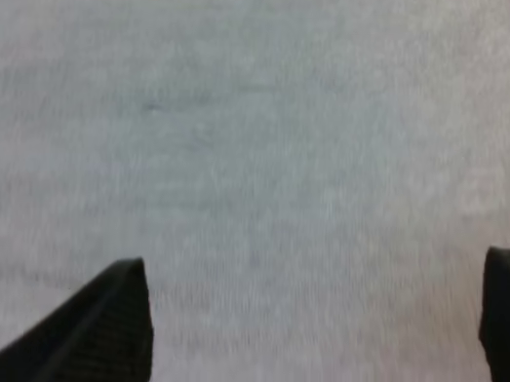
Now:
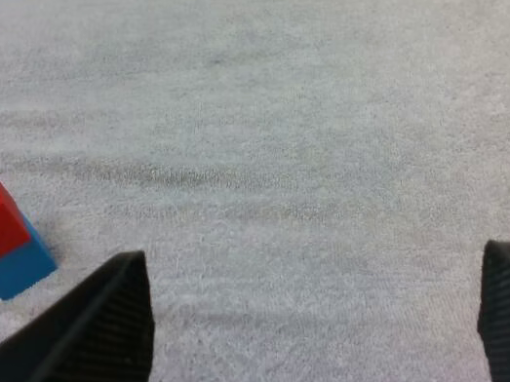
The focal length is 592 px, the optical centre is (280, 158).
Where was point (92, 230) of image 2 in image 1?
hidden
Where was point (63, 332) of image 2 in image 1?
on the gripper
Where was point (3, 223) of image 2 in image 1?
out of view
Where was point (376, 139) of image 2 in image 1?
[338, 242]
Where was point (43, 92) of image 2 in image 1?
out of view
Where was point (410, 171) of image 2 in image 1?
[373, 291]
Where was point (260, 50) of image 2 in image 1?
[205, 90]
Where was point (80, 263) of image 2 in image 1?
out of view
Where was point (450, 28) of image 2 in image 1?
[425, 72]
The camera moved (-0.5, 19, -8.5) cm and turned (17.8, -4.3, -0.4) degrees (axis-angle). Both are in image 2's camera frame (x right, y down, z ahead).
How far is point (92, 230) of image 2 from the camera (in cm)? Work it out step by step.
Match in image 1: hidden, so can't triangulate
Depth by eye ~ 42.1 cm
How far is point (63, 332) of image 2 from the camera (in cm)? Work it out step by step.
Match in image 1: it moves with the camera, so can't triangulate
Depth by eye ~ 8.3 cm
